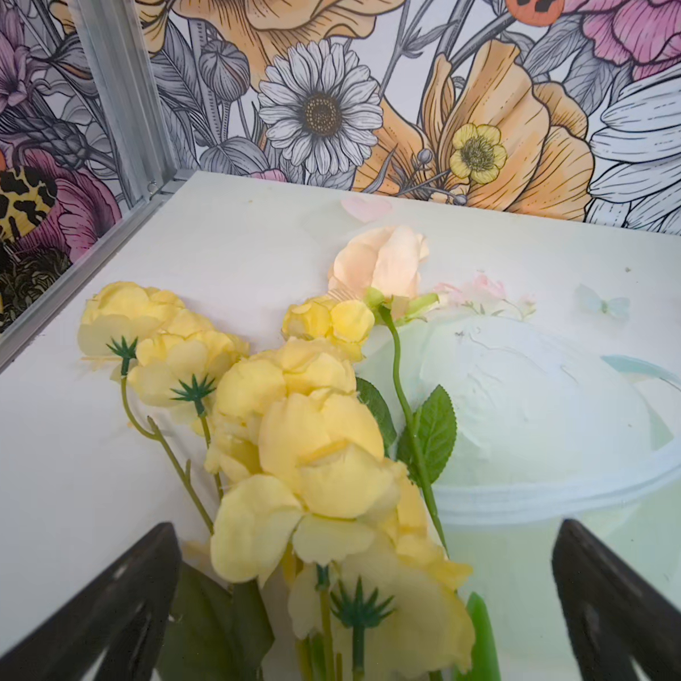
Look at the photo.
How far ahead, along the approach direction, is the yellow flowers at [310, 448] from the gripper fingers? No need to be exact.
~2 centimeters.
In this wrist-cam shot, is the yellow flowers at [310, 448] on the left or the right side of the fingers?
Left.
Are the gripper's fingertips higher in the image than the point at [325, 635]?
Yes.
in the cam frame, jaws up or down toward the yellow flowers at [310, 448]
Up.
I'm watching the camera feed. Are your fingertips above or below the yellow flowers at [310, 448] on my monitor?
Below.
